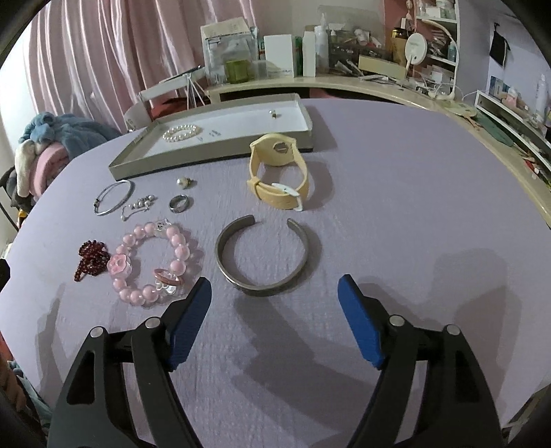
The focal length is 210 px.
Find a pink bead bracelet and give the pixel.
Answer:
(152, 262)

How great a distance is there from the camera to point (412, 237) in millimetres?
149

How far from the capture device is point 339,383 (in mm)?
90

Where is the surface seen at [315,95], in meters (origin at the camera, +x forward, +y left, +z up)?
(0.674, -0.151, 0.474)

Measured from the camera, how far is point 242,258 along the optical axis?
0.15 meters

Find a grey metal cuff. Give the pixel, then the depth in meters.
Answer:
(262, 257), 0.151 meters

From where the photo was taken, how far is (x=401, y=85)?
0.62m

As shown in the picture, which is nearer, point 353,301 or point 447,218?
point 353,301

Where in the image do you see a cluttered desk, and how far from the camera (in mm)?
[344,81], 621 mm

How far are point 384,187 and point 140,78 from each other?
123.6 centimetres

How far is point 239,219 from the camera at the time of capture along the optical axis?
6.59 inches

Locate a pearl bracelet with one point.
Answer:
(182,133)

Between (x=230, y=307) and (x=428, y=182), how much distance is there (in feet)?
0.77

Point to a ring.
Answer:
[179,203]

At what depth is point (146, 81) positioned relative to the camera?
2.546 feet

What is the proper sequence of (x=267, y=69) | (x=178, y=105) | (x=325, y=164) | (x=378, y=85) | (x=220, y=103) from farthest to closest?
(x=178, y=105)
(x=267, y=69)
(x=378, y=85)
(x=220, y=103)
(x=325, y=164)

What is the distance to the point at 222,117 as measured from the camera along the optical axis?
35.7 cm

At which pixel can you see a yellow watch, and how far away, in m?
(279, 172), 0.217 m

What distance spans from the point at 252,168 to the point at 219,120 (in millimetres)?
228

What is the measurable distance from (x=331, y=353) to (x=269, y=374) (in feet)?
0.12

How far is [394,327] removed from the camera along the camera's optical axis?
0.07 m

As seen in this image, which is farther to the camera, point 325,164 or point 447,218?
point 325,164

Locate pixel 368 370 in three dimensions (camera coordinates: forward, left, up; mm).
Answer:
(92, -54, -83)
